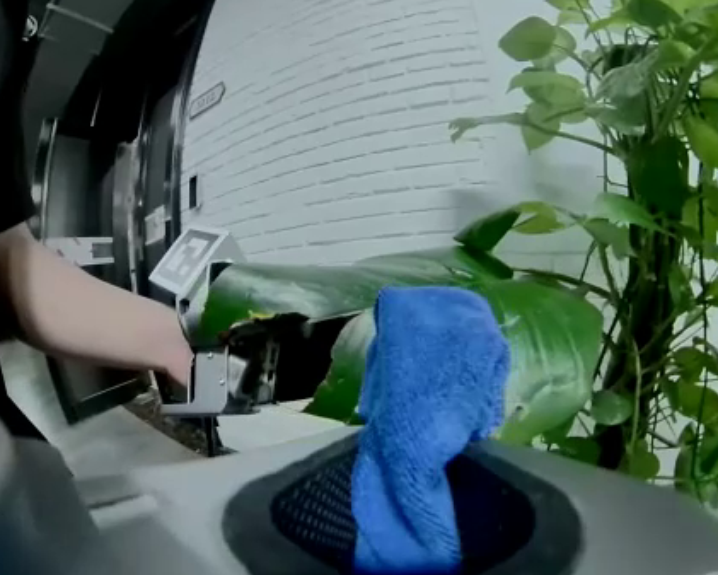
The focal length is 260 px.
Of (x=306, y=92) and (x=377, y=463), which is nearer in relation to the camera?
(x=377, y=463)

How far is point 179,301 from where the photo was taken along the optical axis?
17.7cm

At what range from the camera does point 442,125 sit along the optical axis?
64.3 centimetres

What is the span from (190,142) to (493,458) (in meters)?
1.566

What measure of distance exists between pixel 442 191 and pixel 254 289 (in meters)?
0.640

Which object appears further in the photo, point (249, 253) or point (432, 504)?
point (249, 253)

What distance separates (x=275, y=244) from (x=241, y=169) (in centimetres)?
35.7

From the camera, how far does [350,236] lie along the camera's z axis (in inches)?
31.43

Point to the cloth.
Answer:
(432, 398)

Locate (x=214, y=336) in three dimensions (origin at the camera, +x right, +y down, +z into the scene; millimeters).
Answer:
(-103, 33, 173)

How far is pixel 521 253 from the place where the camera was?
58.7cm

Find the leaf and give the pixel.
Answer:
(560,347)

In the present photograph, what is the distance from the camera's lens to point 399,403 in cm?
7.4

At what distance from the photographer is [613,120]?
0.458 ft

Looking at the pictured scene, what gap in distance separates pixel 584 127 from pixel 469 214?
1.361 ft

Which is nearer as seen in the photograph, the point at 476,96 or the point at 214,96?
the point at 476,96

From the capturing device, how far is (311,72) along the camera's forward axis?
803mm

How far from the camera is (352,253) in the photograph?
80.2cm

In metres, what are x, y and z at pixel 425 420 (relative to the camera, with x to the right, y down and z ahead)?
(0.019, 0.041, 0.071)
